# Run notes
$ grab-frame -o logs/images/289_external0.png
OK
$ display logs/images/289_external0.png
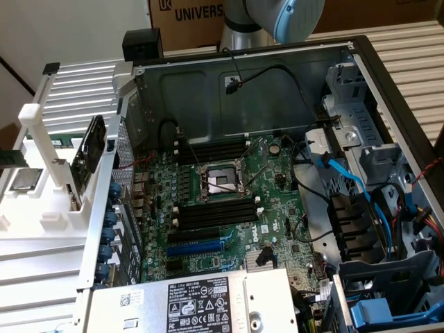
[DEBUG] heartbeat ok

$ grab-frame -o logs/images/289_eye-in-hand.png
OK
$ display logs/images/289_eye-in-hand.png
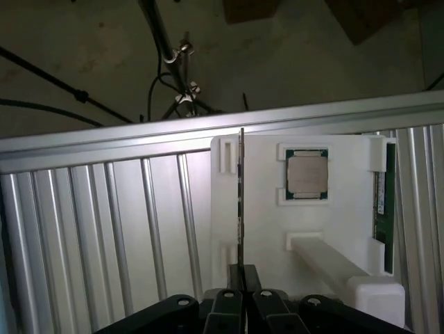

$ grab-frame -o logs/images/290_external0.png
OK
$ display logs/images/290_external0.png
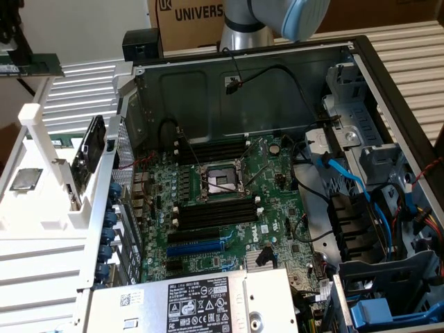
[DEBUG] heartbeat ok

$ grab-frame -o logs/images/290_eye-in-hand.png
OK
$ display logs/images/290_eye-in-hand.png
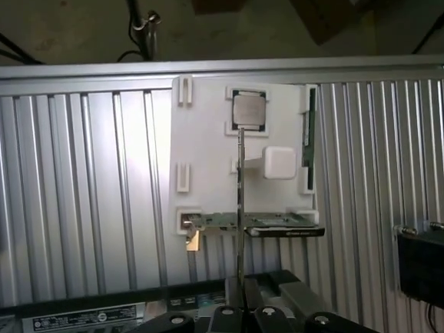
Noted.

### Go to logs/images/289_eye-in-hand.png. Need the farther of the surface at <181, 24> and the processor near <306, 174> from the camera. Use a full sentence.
Of the surface at <181, 24> and the processor near <306, 174>, the one farther from the camera is the surface at <181, 24>.

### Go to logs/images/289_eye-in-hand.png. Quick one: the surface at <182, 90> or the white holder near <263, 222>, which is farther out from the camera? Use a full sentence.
Measured from the camera, the farther of the white holder near <263, 222> and the surface at <182, 90> is the surface at <182, 90>.

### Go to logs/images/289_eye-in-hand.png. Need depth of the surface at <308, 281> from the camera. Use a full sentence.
Along the camera's viewing axis, the surface at <308, 281> is 29.9 cm out.

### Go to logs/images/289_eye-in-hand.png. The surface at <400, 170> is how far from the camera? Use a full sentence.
The camera sees the surface at <400, 170> at a depth of 31.1 cm.

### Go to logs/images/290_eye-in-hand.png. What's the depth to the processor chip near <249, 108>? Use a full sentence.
Seen from the camera, the processor chip near <249, 108> lies at a depth of 39.7 cm.

